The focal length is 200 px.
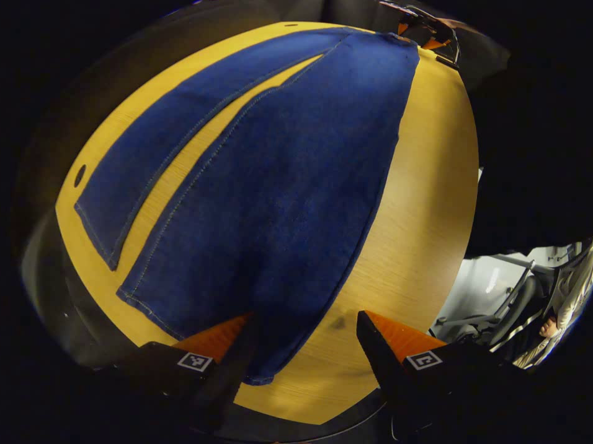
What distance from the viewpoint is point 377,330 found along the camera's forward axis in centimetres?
8.9

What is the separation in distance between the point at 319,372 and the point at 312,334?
0.047 meters

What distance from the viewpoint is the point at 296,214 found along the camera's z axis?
13.1 centimetres

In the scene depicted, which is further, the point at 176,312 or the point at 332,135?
the point at 332,135

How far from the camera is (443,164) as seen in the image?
0.461 ft

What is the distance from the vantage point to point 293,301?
12.2 centimetres

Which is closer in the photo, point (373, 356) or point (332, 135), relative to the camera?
point (373, 356)

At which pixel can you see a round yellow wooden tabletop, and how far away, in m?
(426, 203), 0.135 m

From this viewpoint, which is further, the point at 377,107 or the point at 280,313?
the point at 377,107

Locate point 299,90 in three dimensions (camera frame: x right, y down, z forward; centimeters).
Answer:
(0.1, -14.2, 15.0)

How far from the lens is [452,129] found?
0.148 meters

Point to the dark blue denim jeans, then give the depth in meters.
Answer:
[283, 184], 0.134 meters

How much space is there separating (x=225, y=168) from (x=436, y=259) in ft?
0.603

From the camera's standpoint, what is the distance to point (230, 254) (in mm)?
126

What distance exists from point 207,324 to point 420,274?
16.6 centimetres

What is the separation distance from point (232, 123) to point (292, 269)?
0.139 meters

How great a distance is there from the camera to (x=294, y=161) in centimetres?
13.7

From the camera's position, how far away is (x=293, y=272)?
125 millimetres

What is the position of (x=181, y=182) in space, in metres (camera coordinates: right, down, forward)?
(-0.089, -0.035, 0.133)
